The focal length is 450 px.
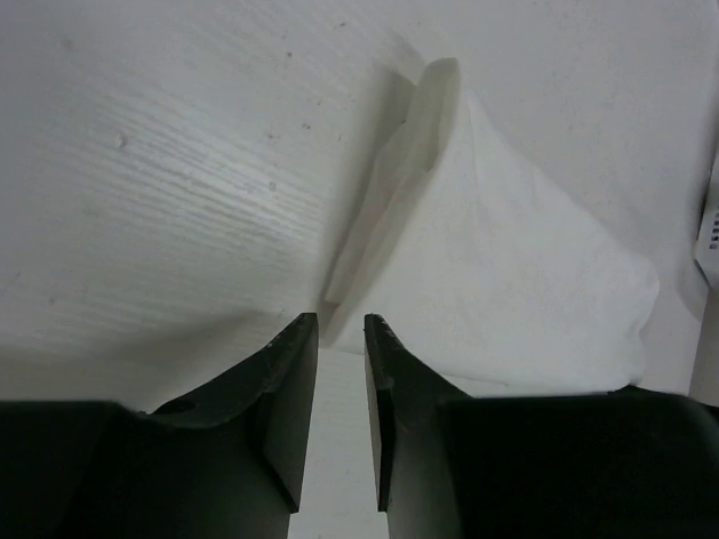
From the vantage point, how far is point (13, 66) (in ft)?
0.342

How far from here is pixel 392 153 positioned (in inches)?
7.44

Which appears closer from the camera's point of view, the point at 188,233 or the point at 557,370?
the point at 188,233

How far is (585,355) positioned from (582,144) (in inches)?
6.10

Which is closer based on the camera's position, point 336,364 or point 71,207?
point 71,207

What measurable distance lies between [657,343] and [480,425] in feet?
1.965

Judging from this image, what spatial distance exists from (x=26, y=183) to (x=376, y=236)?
118 mm

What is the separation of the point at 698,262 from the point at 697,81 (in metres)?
0.227

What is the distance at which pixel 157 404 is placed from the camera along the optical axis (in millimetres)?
136

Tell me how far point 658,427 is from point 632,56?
0.433 metres

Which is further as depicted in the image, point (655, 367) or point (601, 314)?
point (655, 367)

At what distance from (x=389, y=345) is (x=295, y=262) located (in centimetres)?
6.7

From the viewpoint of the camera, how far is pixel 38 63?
0.107 metres

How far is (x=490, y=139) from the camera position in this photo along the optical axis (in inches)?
8.71

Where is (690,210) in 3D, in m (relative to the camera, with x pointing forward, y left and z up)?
(0.555, -0.412, 0.073)

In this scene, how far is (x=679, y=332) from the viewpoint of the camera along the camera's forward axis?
0.587 metres

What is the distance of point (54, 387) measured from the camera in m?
0.116

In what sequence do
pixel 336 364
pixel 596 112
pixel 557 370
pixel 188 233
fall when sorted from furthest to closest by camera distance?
1. pixel 596 112
2. pixel 557 370
3. pixel 336 364
4. pixel 188 233

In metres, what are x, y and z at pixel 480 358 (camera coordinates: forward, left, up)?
(0.242, -0.066, -0.048)

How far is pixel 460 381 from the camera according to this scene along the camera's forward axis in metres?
0.245

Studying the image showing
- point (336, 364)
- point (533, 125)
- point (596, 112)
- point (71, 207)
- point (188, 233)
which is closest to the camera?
point (71, 207)

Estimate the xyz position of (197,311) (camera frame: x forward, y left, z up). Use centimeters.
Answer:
(14.1, 5.2, -1.3)

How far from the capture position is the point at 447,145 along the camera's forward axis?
185 millimetres
